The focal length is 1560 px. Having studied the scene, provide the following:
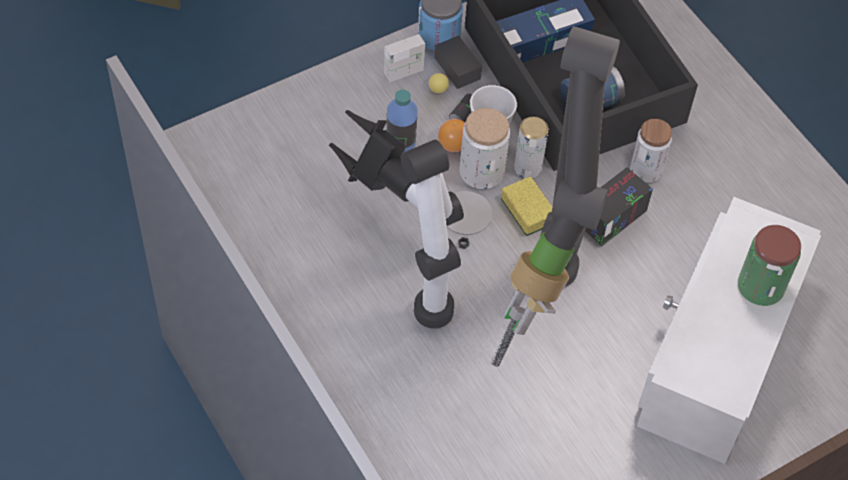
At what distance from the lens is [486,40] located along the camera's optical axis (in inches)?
123.26

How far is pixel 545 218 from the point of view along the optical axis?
9.604 ft

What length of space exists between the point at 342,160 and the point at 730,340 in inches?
30.93

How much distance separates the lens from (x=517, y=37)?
3118 millimetres

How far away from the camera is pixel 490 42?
10.214ft

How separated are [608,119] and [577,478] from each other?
70.6 cm

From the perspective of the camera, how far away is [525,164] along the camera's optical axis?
2978mm

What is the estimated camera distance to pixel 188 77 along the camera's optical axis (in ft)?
13.41

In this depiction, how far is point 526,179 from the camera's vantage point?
9.758 ft

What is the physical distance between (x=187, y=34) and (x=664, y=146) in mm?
1684

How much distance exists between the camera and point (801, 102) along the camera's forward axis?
411.9cm

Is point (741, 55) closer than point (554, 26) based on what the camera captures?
No

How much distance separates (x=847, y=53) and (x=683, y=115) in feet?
4.36

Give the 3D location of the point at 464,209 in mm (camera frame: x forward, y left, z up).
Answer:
(2969, -77, 58)

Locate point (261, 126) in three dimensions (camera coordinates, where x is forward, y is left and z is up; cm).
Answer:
(306.5, 31.9, 22.3)

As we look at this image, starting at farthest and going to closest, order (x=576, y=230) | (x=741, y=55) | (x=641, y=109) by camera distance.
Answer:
(x=741, y=55) → (x=641, y=109) → (x=576, y=230)

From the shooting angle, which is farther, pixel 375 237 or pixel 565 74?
pixel 565 74
